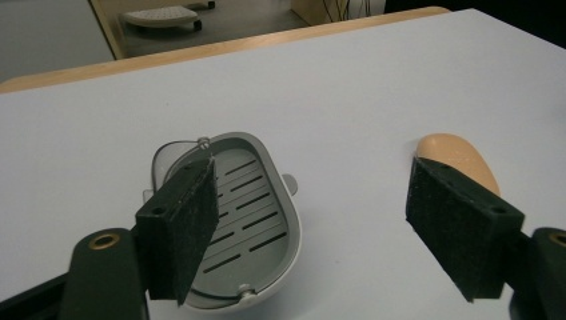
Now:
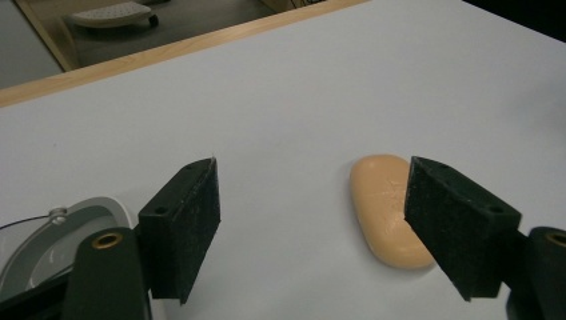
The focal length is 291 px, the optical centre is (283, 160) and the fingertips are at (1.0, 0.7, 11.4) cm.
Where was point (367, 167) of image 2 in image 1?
[430, 144]
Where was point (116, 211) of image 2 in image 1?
[258, 146]
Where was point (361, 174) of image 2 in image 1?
[425, 150]
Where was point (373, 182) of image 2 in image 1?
[437, 156]
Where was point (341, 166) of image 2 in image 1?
[404, 144]
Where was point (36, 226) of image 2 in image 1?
[188, 147]
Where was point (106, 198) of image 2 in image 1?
[245, 133]
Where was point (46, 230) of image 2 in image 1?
[194, 152]
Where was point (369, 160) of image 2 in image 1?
[431, 138]
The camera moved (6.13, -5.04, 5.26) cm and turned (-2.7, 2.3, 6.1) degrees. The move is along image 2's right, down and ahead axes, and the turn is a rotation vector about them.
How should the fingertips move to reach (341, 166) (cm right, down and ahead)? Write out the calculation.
In image 1: (404, 144)
Lens distortion: small
Corrected for the turn = (404, 144) rotated by (2.7, -2.3, -6.1) degrees = (388, 119)
Parallax in x = 388 − 341 = 47 px
Pixels from centre = 388 − 283 = 105 px
Depth = (focal length × move right − pixels from centre × move ahead) ÷ parallax = (291 × 6.13 − 105 × 5.26) ÷ 47 = (1783.83 − 552.3) ÷ 47 = 1231.53 ÷ 47 = 26.2 cm
Right of the camera = (x − centre x) × depth ÷ focal length = (341 − 283) × 26.2 ÷ 291 = 5.2 cm
Down from the camera = (y − centre y) × depth ÷ focal length = (166 − 160) × 26.2 ÷ 291 = 0.5 cm
Offset = (right, down, depth) − fingertips = (5.2, 0.5, 26.2) − (1.0, 0.7, 11.4) = (4.2, -0.2, 14.8) cm
Between the fingers? no
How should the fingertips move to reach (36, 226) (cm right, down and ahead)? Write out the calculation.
In image 1: (188, 147)
Lens distortion: small
Corrected for the turn = (188, 147) rotated by (2.7, -2.3, -6.1) degrees = (173, 144)
Parallax in x = 173 − 36 = 137 px
Pixels from centre = 173 − 283 = -110 px
Depth = (focal length × move right − pixels from centre × move ahead) ÷ parallax = (291 × 6.13 − (-110) × 5.26) ÷ 137 = (1783.83 − (-578.6)) ÷ 137 = 2362.43 ÷ 137 = 17.2 cm
Right of the camera ≈ -14.8 cm
Down from the camera ≈ 3.9 cm
Offset = (right, down, depth) − fingertips = (-14.8, 3.9, 17.2) − (1.0, 0.7, 11.4) = (-15.8, 3.2, 5.8) cm
Between the fingers? no
